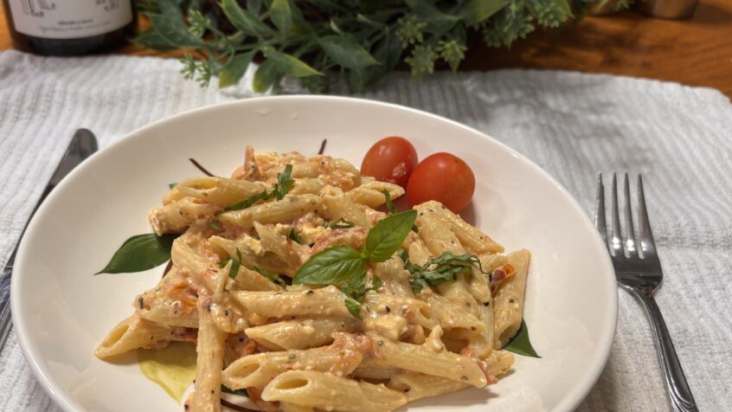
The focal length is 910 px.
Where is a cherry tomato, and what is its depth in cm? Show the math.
Pixel: (442, 182)
Edge pixels: (410, 181), (473, 183)
Apparent size = √((473 − 410)² + (183 − 181)²) = 63 px
True size ≈ 2.9 cm
Distance = focal length × true size ÷ apparent size = 910 × 2.9 ÷ 63 = 41.9 cm
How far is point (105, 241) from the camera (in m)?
0.394
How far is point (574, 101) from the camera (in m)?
0.556
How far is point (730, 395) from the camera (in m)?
0.362
